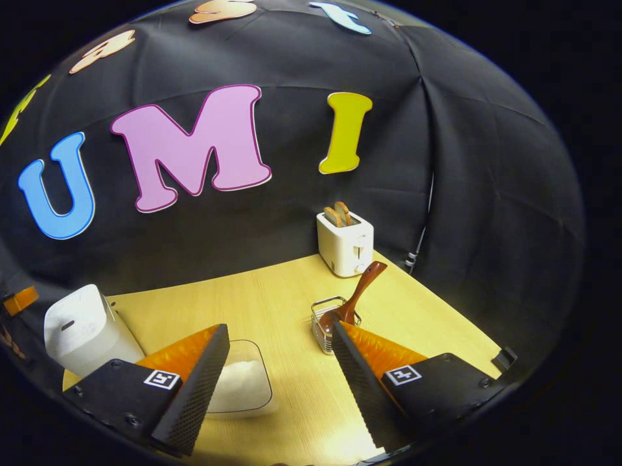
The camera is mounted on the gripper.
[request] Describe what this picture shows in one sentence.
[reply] A gripper with black and orange fingers reaches over a light wooden table holding a white toaster with bread, a wire basket with a brown spoon, a clear container and another white item, in front of a black cloth with colourful letters.
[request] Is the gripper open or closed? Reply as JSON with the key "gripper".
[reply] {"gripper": "open"}
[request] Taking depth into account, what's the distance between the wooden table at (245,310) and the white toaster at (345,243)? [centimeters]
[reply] Roughly 34.3 cm
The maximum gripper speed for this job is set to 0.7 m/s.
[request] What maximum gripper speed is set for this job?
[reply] The maximum gripper speed is 0.7 m/s.
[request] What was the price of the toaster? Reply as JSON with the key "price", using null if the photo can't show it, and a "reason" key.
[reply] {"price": null, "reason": "The photo can't show what the toaster cost."}
